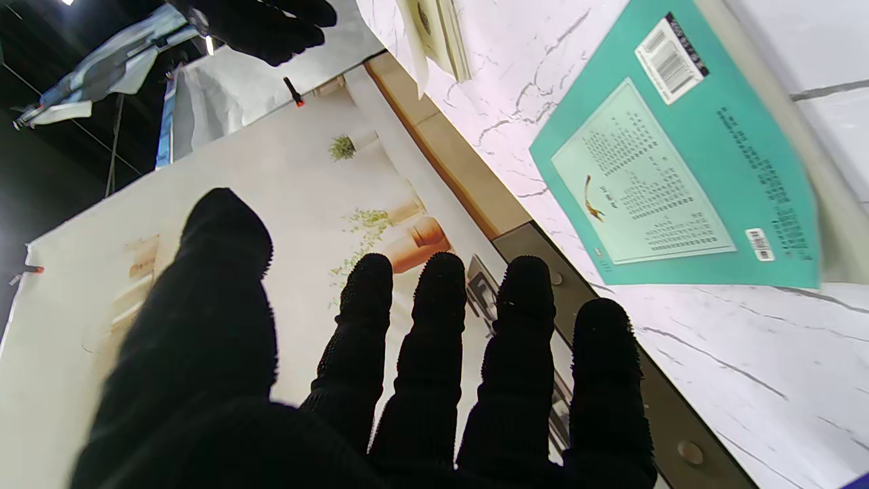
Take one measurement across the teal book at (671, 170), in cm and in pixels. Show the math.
Physical size ≈ 14.0 cm
Edge pixels: (598, 48), (740, 283)
Apparent size = √((740 − 598)² + (283 − 48)²) = 275 px
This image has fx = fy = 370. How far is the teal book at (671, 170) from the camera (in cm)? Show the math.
Depth = focal length × physical size / apparent size = 370 × 14.0 / 275 = 18.8 cm
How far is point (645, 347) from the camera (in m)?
0.333
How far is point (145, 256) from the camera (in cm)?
92.6
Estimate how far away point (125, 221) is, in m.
1.029
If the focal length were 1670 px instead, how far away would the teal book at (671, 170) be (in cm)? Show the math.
Depth = focal length × physical size / apparent size = 1670 × 14.0 / 275 = 85.0 cm
